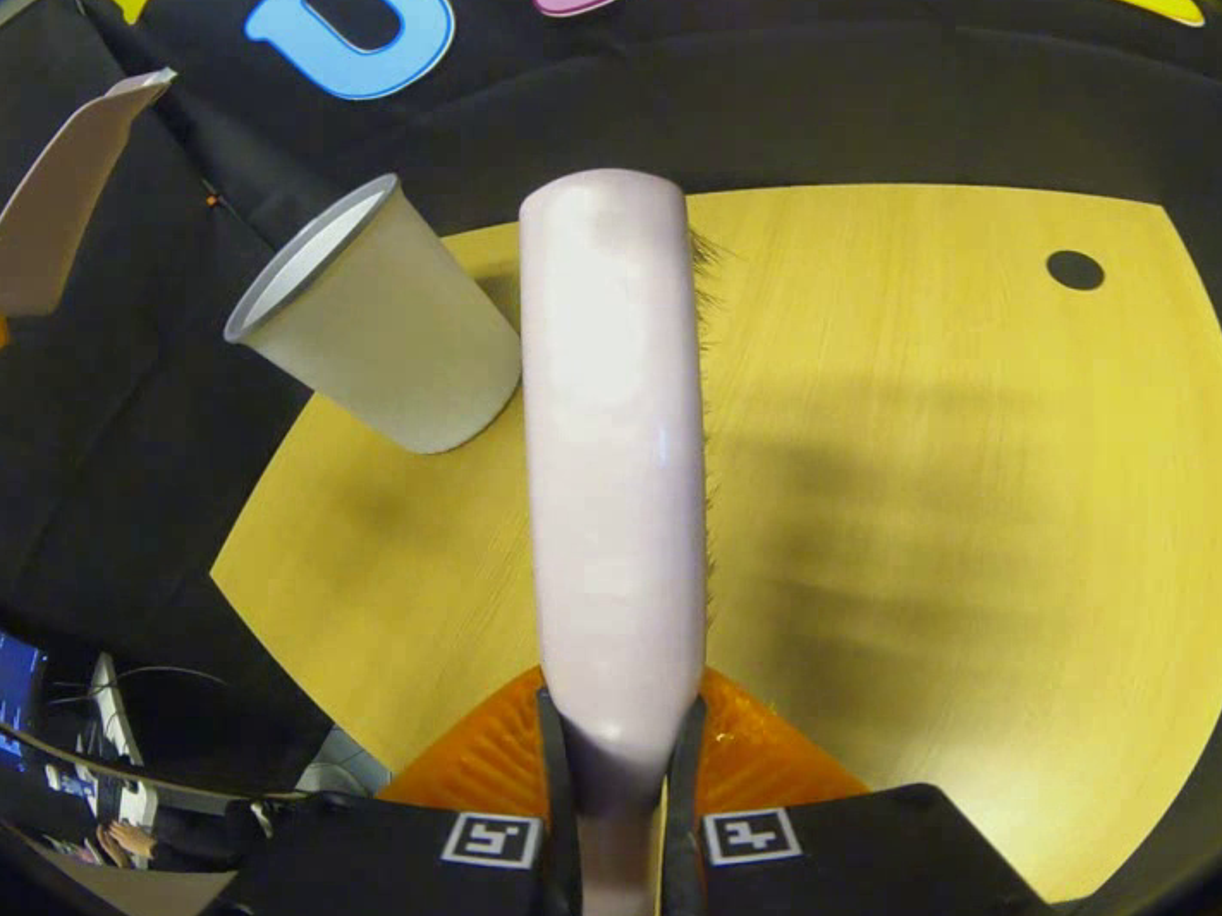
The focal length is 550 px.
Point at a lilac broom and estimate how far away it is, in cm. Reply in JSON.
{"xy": [616, 445], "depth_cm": 10.0}
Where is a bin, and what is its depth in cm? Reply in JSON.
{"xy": [375, 317], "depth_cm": 42.5}
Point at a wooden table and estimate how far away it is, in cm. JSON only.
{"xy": [977, 497], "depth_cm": 28.8}
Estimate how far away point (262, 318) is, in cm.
37.8
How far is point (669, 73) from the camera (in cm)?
44.5
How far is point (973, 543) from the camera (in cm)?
27.5
